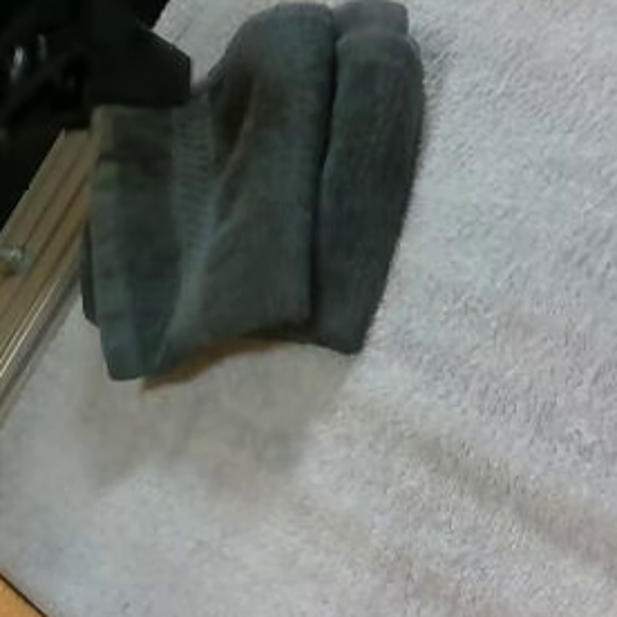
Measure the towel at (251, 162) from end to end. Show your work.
True size: about 14.8 cm
Edge pixels: (244, 23), (262, 338)
Size in the image = sqrt((262 - 244)^2 + (338 - 23)^2) = 316 px
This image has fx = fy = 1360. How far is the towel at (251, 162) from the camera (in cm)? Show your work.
Distance = focal length * true size / size in the image = 1360 * 14.8 / 316 = 63.7 cm
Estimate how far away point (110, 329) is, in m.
0.63
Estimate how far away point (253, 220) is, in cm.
59.5
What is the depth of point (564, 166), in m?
0.51
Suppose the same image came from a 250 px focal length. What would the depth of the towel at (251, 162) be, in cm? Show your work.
Distance = focal length * true size / size in the image = 250 * 14.8 / 316 = 11.7 cm
